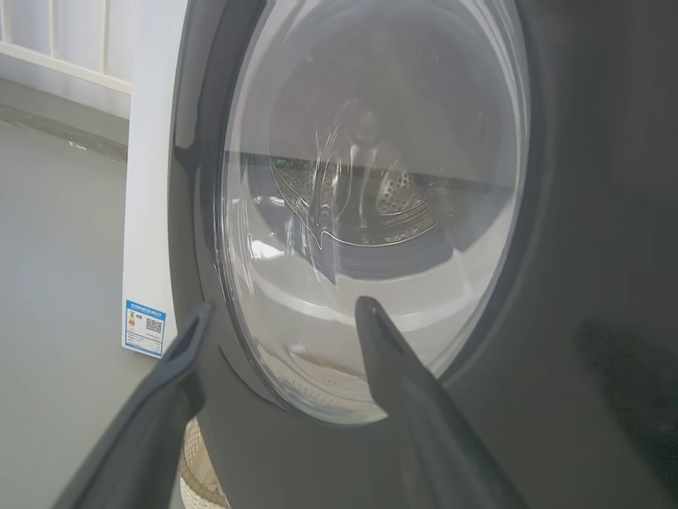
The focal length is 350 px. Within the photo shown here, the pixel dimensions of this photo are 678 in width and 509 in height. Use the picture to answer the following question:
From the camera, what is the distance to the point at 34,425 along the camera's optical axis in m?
0.429

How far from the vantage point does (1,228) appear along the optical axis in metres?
0.678

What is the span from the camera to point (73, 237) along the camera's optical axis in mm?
749

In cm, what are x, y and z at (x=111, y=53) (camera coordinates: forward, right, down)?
(100.6, -71.7, -64.1)

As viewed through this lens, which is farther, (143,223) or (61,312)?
(61,312)

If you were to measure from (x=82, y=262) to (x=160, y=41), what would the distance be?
569 mm

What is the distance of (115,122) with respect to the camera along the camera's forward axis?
117.2 cm

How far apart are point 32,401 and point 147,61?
0.495 m

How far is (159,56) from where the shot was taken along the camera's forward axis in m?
0.345

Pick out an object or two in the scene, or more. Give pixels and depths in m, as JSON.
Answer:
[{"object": "blue label", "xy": [146, 326], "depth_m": 0.527}, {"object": "white railing", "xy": [8, 35], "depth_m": 0.960}]

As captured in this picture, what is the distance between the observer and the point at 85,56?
1.007 m

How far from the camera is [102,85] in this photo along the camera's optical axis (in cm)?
110.4

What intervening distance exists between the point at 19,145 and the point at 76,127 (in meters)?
0.182

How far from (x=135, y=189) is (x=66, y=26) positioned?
3.330 ft

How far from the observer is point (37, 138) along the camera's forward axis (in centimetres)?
105.9

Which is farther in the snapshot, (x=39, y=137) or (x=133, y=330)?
(x=39, y=137)

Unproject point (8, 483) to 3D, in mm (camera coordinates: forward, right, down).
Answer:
(370, -399, 281)

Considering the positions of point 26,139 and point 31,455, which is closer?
point 31,455
